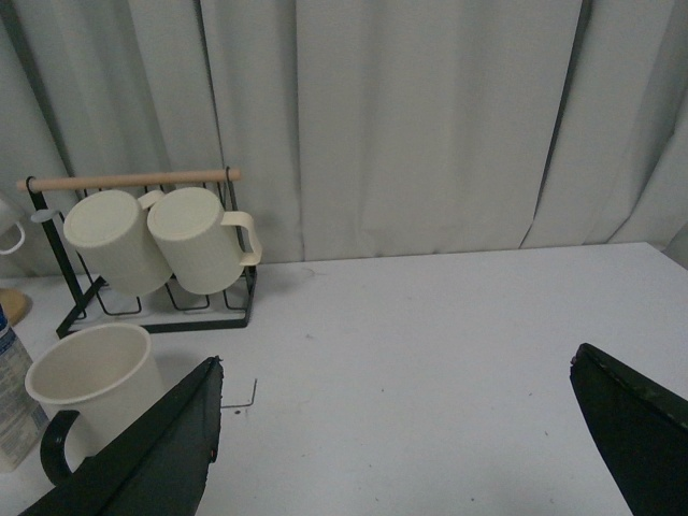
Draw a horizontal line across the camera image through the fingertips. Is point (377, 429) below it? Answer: Yep.
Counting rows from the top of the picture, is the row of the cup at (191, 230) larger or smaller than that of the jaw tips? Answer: The row number is smaller for the cup at (191, 230).
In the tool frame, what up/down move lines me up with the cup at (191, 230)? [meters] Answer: Move the gripper 0.114 meters down.
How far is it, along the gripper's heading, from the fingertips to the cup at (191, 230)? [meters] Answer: About 0.305 meters along the axis.
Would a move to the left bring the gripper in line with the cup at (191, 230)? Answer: Yep.
